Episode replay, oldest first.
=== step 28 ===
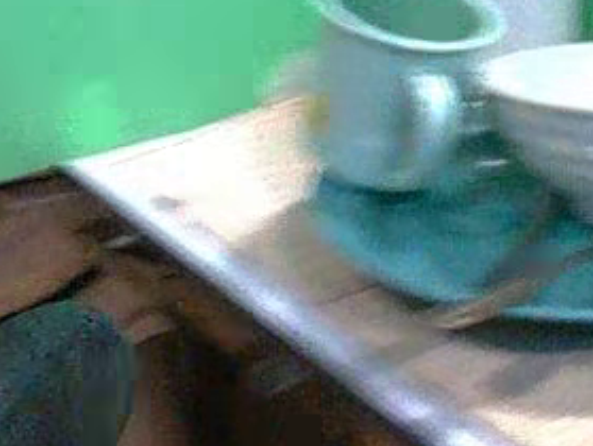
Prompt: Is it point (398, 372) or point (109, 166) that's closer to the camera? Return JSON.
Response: {"result": "point (398, 372)"}

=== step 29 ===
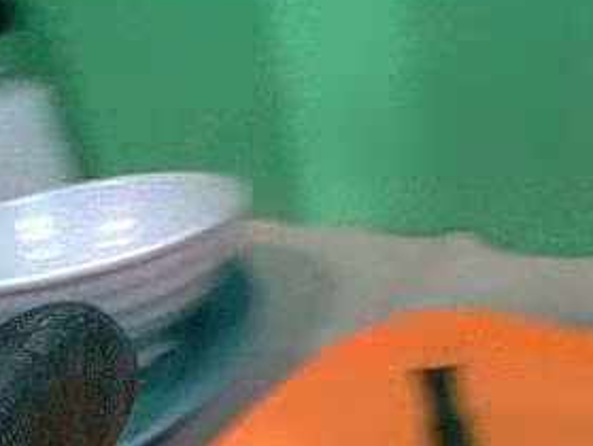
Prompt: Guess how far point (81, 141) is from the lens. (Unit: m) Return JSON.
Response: {"result_m": 0.509}

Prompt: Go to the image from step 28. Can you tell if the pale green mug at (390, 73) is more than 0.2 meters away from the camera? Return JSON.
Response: {"result": true}

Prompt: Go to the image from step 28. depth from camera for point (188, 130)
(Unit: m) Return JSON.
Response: {"result_m": 0.521}

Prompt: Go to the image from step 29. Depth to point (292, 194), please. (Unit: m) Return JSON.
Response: {"result_m": 0.451}

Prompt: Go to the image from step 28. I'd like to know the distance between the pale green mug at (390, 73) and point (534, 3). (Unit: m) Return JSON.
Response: {"result_m": 0.187}

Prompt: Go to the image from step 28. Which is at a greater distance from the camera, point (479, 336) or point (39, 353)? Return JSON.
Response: {"result": "point (479, 336)"}

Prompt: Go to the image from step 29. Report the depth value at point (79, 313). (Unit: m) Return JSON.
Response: {"result_m": 0.093}

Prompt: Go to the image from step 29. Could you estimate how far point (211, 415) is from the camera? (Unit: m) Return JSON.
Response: {"result_m": 0.318}

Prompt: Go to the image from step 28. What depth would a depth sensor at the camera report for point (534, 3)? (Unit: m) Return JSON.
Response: {"result_m": 0.473}

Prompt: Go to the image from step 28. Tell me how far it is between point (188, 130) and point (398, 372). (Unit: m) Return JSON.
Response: {"result_m": 0.268}

